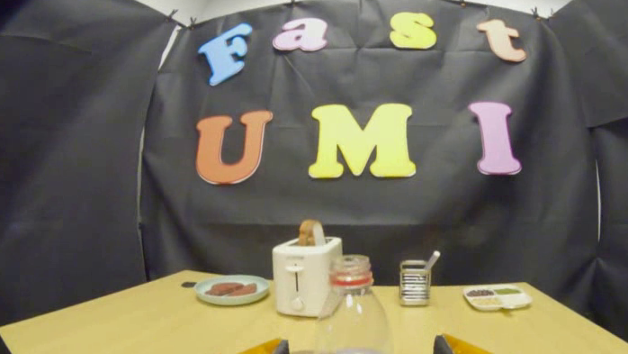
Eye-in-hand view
the surface at 150,224 depth from viewpoint	1141 millimeters
the surface at 557,323 depth from viewpoint	337 millimeters
the surface at 431,319 depth from viewpoint	464 millimeters
the surface at 303,86 depth from viewpoint	1112 millimeters
the surface at 165,322 depth from viewpoint	463 millimeters
the surface at 299,22 depth from viewpoint	1247 millimeters
estimated 3D distance, the surface at 225,142 to the surface at 165,322	812 millimeters
the surface at 225,142 depth (from camera)	1126 millimeters
